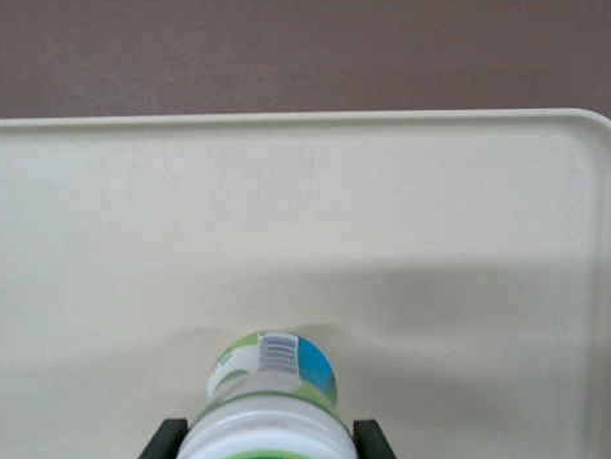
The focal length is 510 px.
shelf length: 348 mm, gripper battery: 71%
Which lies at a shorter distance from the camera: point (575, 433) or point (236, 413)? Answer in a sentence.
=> Point (236, 413) is the nearer one.
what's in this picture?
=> a gripper is holding a small white container with a green and blue label over a cream tray on a brown surface.
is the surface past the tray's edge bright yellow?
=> no, it's brown
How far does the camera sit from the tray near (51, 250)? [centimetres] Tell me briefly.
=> Somewhere near 23.9 cm.
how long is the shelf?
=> the shelf is 348 mm long.
